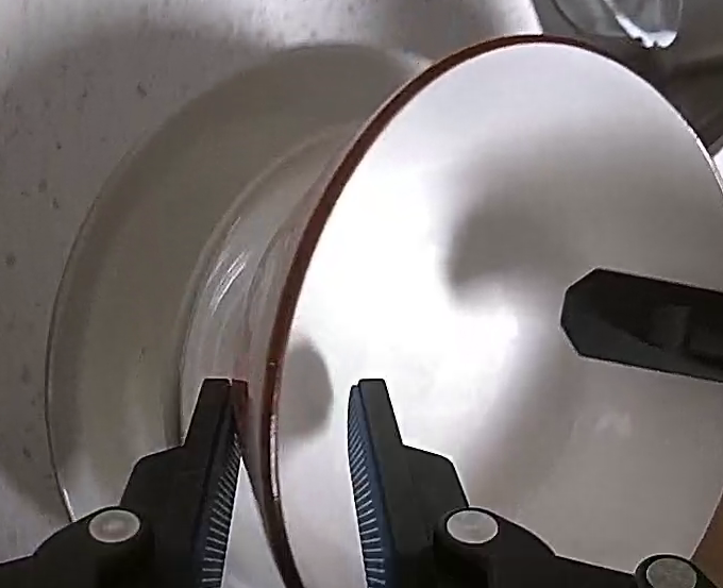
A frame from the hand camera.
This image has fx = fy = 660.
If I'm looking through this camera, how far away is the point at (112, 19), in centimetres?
16.6 centimetres
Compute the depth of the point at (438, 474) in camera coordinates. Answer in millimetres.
91 millimetres
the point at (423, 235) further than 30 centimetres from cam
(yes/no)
No
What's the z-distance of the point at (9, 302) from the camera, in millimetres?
150 millimetres
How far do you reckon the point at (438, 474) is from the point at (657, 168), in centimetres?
8.7 centimetres
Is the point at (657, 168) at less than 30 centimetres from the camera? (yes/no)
Yes
